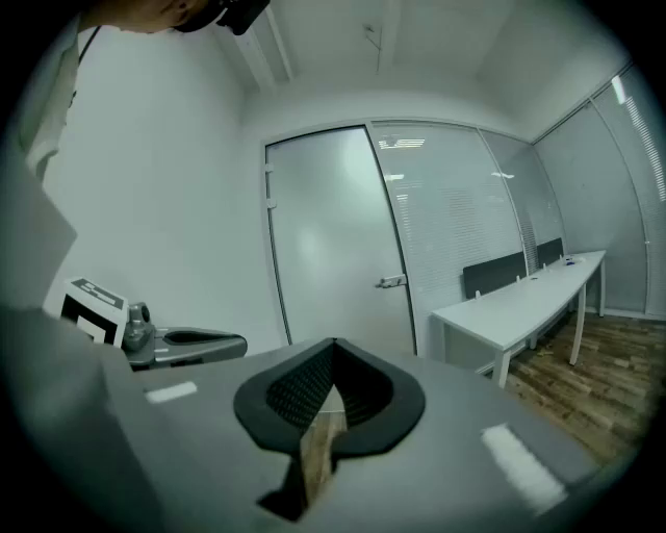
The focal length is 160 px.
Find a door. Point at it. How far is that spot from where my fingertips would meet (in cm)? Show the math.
Where the fingertips would meet: at (325, 337), depth ≈ 10.7 cm
Door: at (333, 239), depth ≈ 101.1 cm
Ahead = object depth - fingertip depth = 101.1 - 10.7 = 90.4 cm
Right of the fingertips ≈ -0.1 cm
Down from the fingertips ≈ -20.5 cm
Straight-line distance = √(ahead² + right² + down²) = √(90.4² + (-0.1)² + (-20.5)²) = 92.7 cm
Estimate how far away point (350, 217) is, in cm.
101.4
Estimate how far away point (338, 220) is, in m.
1.017
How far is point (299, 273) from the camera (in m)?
1.011
